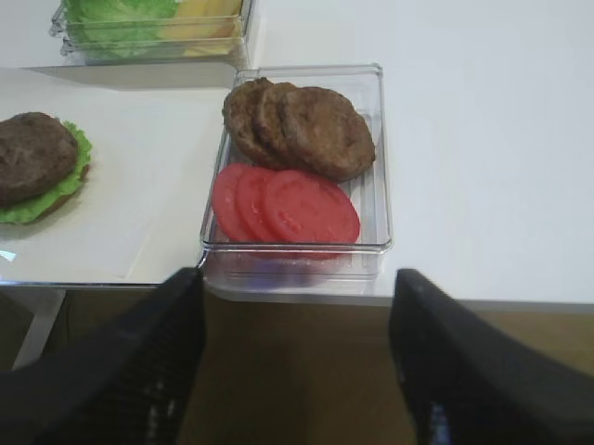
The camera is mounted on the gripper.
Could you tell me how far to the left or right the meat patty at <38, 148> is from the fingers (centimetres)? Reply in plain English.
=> To be in line with the meat patty at <38, 148>, the fingertips should slide 21.8 centimetres left.
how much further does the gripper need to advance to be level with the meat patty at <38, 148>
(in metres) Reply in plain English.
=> To be level with the meat patty at <38, 148>, the gripper must still advance 0.274 metres.
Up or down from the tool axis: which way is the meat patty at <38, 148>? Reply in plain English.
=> In the gripper frame, the vertical direction toward the meat patty at <38, 148> is down.
